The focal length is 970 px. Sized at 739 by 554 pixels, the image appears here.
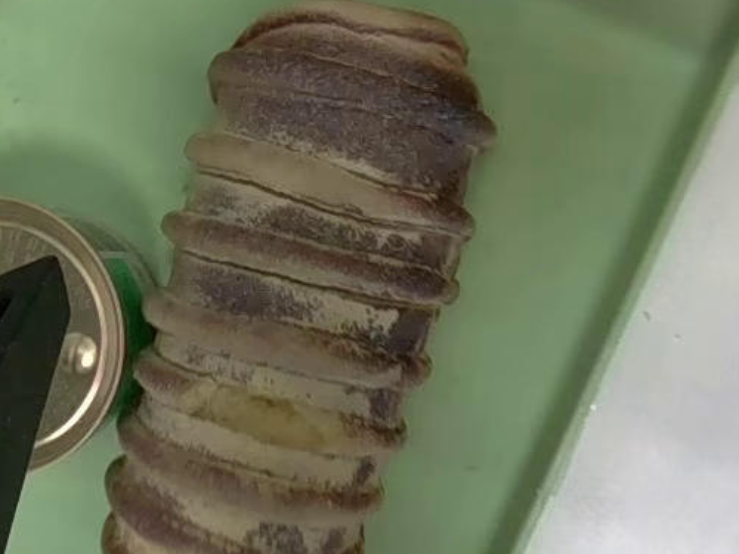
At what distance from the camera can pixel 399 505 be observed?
25.1 cm

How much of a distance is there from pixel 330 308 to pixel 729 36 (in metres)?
0.12

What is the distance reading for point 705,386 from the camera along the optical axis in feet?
0.81

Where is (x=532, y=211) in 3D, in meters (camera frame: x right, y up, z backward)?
(0.042, 0.016, -0.250)

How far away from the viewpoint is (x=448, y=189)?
216mm

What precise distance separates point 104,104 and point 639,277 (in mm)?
147

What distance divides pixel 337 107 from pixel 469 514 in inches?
4.39

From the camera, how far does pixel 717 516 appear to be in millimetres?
245

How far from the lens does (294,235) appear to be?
0.678 ft

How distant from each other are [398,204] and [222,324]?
0.150 ft

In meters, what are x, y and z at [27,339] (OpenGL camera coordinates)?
(-0.040, -0.007, -0.111)

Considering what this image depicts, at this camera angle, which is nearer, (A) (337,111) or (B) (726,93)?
(A) (337,111)

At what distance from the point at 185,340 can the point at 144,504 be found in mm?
39

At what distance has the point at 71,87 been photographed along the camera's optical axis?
10.25 inches

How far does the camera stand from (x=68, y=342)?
22.8cm

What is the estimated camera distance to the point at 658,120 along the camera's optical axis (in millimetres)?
247

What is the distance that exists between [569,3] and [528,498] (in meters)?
0.13

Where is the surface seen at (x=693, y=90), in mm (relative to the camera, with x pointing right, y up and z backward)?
(81, 46, -246)

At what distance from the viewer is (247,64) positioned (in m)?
0.21

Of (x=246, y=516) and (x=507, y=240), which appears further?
(x=507, y=240)

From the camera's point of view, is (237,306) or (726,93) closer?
(237,306)
